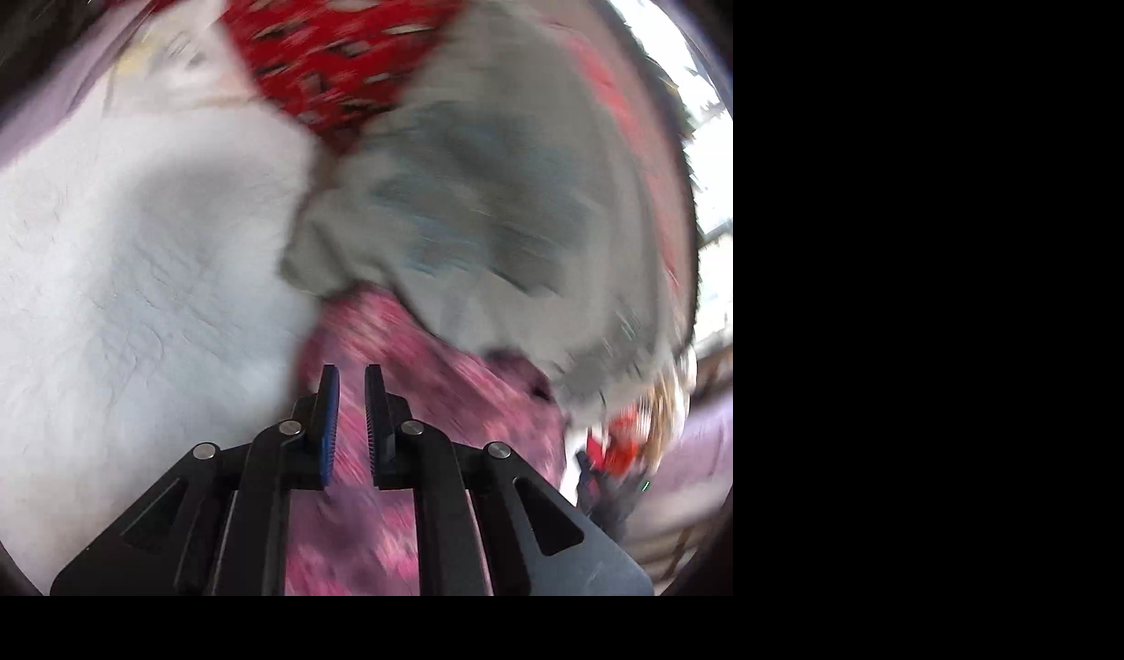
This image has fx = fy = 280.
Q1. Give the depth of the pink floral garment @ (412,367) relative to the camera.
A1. 15.4 cm.

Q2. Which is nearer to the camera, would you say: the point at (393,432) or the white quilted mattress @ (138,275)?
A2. The point at (393,432).

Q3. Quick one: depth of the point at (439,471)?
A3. 5.8 cm.

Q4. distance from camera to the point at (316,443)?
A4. 7.3 cm.

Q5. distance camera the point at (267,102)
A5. 18.4 cm.

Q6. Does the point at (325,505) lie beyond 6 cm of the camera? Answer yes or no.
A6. Yes.

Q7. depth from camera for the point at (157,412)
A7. 10.5 cm.

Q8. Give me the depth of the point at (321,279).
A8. 15.7 cm.

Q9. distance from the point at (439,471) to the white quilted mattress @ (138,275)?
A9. 15.7 cm.

